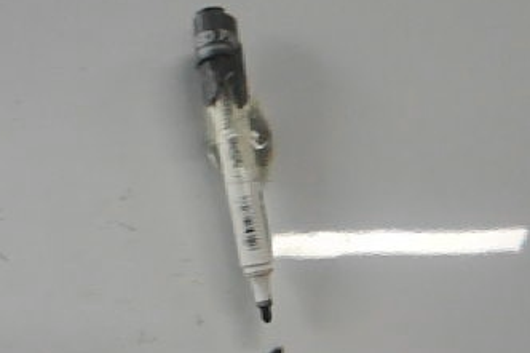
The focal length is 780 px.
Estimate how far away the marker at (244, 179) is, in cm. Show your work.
True size ~ 13.4 cm
Opposite edges: (216, 7), (268, 319)
Apparent size = sqrt((268 - 216)**2 + (319 - 7)**2) = 316 px
Distance = focal length * true size / apparent size = 780 * 13.4 / 316 = 33.1 cm
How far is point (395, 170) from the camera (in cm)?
35.8
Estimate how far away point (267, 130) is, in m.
0.35
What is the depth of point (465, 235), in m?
0.36
